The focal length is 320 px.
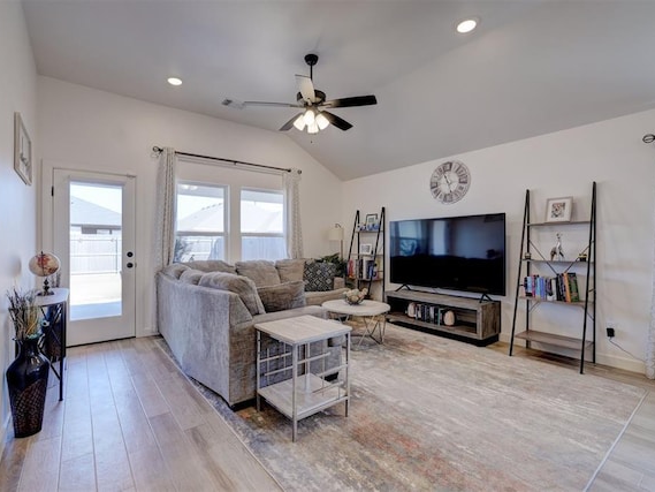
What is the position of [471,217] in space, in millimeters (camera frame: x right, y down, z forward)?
(1851, -372, 4214)

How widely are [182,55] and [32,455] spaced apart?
11.2ft

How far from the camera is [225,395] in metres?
2.36

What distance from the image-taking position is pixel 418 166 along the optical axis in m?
5.10

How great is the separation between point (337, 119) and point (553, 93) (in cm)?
217

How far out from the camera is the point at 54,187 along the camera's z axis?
12.0 feet

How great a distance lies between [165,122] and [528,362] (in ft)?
17.6

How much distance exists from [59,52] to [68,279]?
2.43 metres

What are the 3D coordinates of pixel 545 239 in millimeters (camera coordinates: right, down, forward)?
(2512, -80, 3801)

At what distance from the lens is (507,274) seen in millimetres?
4087

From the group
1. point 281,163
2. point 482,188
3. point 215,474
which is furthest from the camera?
point 281,163

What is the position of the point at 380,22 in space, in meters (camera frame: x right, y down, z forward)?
(0.44, -1.86, 2.71)

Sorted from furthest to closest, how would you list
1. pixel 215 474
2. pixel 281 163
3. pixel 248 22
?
pixel 281 163, pixel 248 22, pixel 215 474

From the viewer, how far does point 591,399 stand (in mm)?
2623

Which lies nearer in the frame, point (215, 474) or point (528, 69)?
point (215, 474)

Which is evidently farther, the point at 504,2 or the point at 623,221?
the point at 623,221

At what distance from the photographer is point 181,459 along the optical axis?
181 cm

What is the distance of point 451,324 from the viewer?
4272 mm

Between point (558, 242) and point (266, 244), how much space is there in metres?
4.05

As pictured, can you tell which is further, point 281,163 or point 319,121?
point 281,163

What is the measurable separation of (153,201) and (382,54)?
3369 mm

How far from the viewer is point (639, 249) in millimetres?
3172

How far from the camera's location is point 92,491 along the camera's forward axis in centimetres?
157
